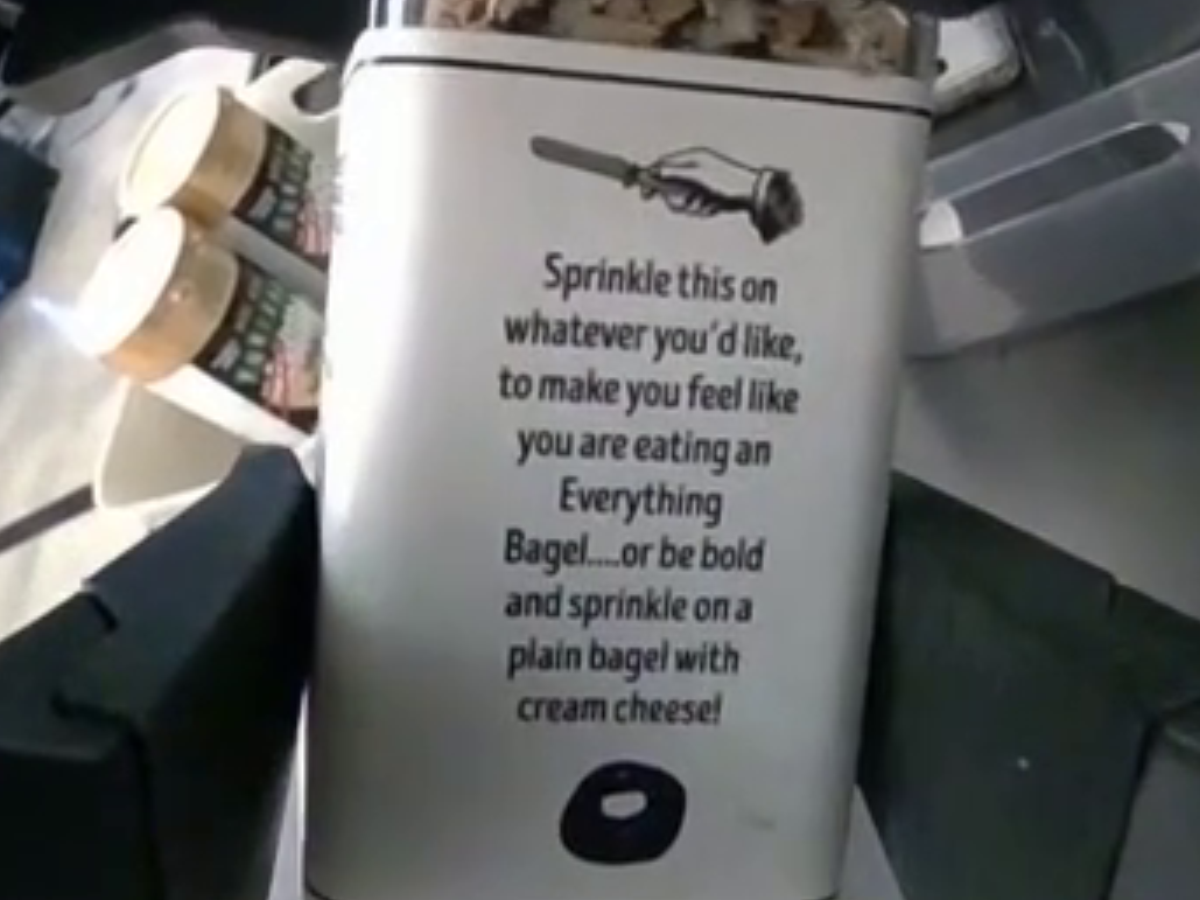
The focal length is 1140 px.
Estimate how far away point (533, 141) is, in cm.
7.9
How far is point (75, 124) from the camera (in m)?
3.763
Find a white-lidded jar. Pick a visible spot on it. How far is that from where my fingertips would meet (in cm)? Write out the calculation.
Where the fingertips would meet: at (553, 502), depth ≈ 11.0 cm
White-lidded jar: at (194, 316), depth ≈ 37.9 cm
Forward = object depth - fingertip depth = 37.9 - 11.0 = 26.9 cm
Right of the fingertips ≈ -9.5 cm
Down from the fingertips ≈ -1.5 cm
Total distance = sqrt(forward^2 + right^2 + down^2) = sqrt(26.9^2 + (-9.5)^2 + (-1.5)^2) = 28.6 cm
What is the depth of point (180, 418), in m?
0.439
